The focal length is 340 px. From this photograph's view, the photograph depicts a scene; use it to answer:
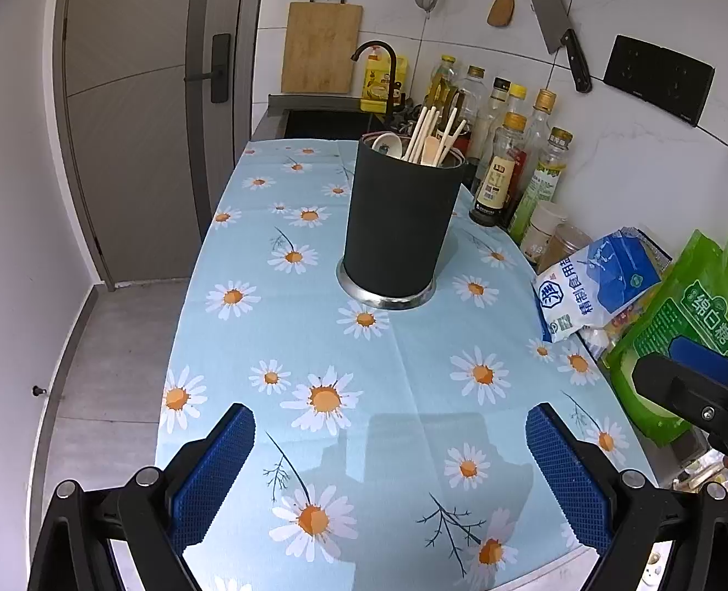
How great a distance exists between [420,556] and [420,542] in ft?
0.038

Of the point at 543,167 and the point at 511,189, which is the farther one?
the point at 511,189

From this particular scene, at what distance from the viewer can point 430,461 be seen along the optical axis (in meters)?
0.246

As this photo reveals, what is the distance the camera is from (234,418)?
0.317ft

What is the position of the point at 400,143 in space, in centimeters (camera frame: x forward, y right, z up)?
(34.6, 3.7, 16.7)

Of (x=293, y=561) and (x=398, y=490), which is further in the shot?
(x=398, y=490)

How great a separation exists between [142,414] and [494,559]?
4.427ft

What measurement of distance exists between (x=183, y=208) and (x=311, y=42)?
0.880 metres

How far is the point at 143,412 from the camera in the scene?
3.555 ft

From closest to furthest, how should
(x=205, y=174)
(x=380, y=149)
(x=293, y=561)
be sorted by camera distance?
(x=293, y=561)
(x=380, y=149)
(x=205, y=174)

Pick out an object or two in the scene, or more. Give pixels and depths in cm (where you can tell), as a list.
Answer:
- blue salt bag (595, 287): 34.9 cm
- daisy tablecloth (391, 385): 29.9 cm
- cleaver (559, 28)
- tall black utensil holder (400, 226): 31.3 cm
- pale spoon (386, 144)

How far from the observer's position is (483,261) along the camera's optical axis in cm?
46.4

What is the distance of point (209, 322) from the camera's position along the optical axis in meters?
0.328

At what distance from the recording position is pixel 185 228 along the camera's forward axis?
4.630ft

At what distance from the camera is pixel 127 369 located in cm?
120.7

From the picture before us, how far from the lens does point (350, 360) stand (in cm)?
31.4

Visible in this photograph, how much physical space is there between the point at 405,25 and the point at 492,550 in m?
1.411

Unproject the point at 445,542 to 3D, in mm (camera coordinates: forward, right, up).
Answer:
(195, 56, -180)
